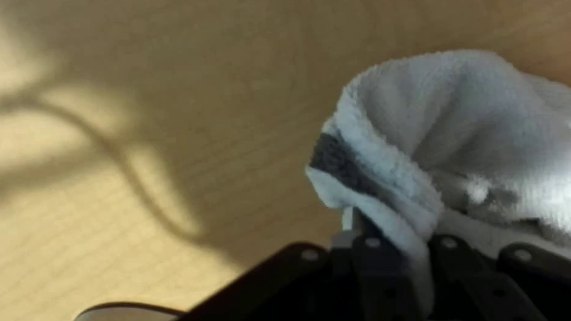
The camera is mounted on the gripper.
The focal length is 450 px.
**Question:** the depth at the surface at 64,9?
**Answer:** 18.9 cm

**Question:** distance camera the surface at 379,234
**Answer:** 13.2 cm

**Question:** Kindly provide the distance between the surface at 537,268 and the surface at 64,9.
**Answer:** 19.5 cm

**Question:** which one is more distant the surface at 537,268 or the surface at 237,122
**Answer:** the surface at 237,122

